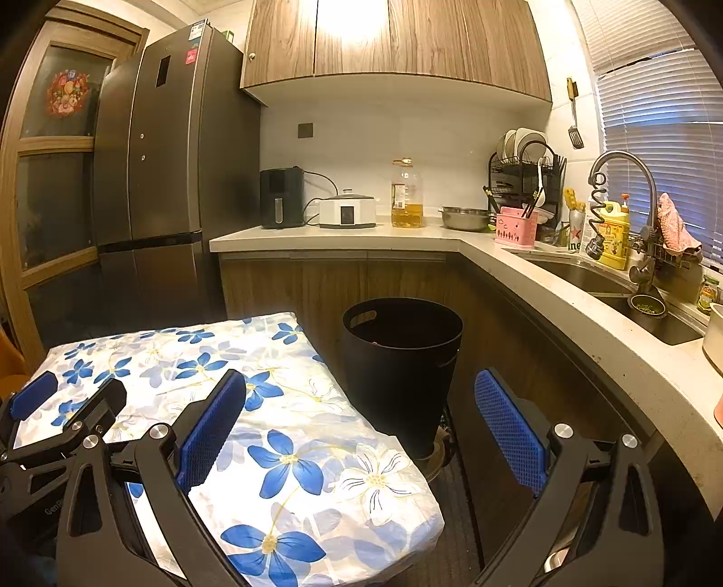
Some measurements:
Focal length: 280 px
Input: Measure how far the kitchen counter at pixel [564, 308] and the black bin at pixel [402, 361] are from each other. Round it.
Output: approx. 27 centimeters
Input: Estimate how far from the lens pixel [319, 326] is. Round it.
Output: approx. 111 centimeters
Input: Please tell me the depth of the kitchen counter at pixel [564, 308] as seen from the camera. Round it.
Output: approx. 34 centimeters
